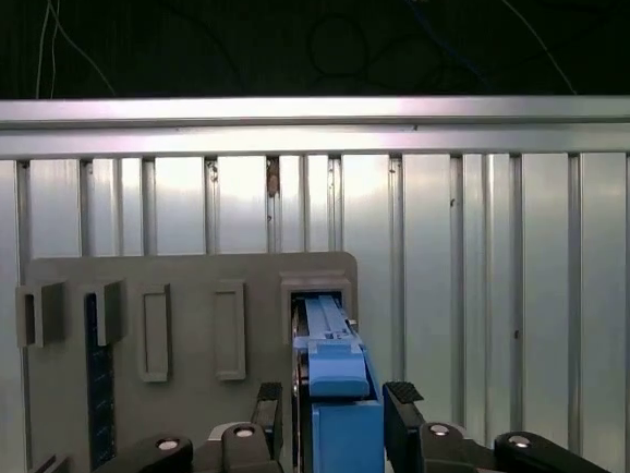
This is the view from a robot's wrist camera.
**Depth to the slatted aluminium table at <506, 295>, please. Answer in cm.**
Close to 28.9 cm.

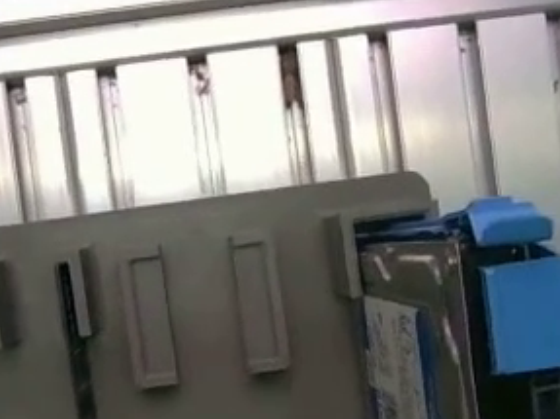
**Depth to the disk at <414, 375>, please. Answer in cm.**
Close to 24.0 cm.

